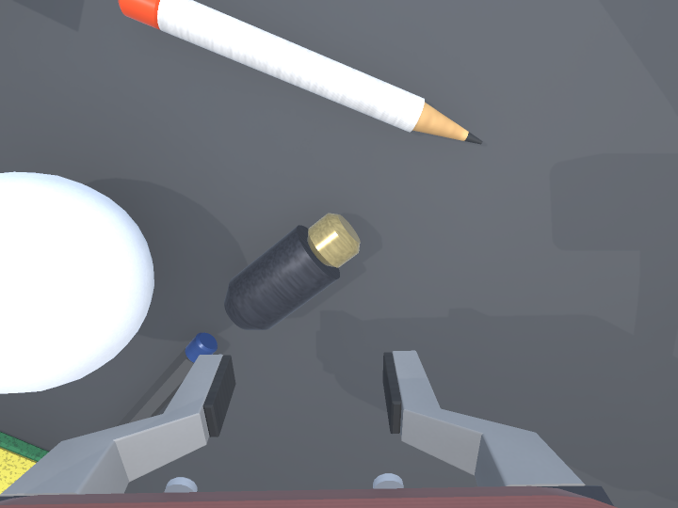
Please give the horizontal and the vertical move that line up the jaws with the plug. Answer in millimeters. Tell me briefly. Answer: Shift 7mm left and 16mm up.
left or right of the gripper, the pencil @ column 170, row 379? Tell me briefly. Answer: Left!
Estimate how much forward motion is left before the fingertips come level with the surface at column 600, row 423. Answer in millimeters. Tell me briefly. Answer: 48mm.
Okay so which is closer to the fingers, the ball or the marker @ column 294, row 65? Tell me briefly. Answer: The ball is closer.
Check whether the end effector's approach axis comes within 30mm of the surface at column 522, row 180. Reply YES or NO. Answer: NO.
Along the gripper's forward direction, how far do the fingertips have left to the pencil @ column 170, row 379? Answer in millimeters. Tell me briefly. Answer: Something like 41mm.
